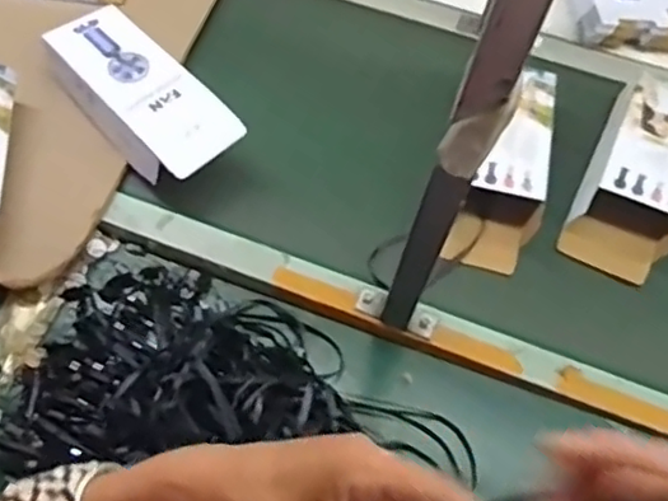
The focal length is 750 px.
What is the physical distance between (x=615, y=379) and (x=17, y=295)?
0.610 metres

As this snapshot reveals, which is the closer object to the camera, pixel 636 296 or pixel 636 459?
pixel 636 459

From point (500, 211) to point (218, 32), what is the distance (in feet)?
1.397

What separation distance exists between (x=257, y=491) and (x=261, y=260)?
0.464m

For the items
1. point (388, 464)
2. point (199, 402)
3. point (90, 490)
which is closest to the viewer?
point (388, 464)

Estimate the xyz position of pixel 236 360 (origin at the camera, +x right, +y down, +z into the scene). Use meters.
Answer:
(-0.095, 0.105, 0.717)

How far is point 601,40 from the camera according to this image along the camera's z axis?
962 mm

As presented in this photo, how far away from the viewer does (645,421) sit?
0.747 meters

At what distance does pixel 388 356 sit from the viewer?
2.765 feet

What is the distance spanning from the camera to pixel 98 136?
82.6 cm

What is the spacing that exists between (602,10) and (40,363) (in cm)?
78.5

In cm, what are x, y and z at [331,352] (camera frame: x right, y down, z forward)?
(-0.4, 10.4, 76.6)

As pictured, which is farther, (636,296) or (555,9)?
(555,9)

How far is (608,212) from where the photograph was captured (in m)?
0.844

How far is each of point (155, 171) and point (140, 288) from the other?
128 mm

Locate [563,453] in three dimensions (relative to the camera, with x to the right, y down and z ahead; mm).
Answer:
(77, 69, 266)

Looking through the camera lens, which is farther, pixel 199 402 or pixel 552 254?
pixel 552 254

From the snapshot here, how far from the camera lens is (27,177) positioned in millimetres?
798

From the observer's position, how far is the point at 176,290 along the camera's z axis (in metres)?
0.772

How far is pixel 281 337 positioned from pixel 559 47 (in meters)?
0.541

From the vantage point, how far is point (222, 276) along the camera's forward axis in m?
0.796

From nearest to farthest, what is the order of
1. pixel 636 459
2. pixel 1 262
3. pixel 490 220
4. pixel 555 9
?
pixel 636 459, pixel 1 262, pixel 490 220, pixel 555 9

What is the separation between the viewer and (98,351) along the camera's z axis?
0.717m
